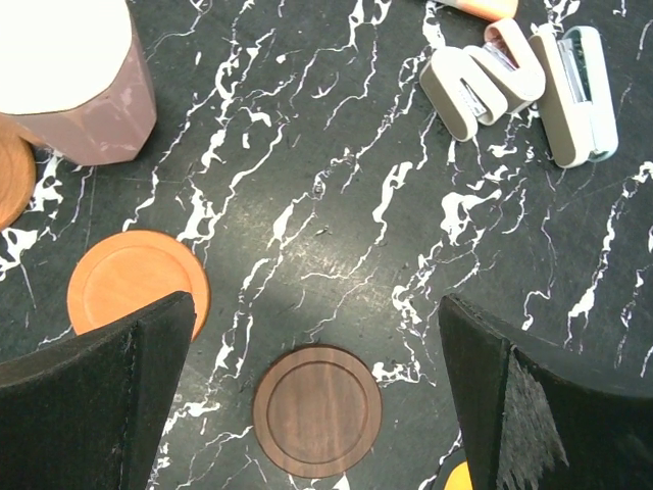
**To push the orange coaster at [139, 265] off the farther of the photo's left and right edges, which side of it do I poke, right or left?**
Left

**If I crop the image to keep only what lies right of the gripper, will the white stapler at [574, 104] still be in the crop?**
Yes

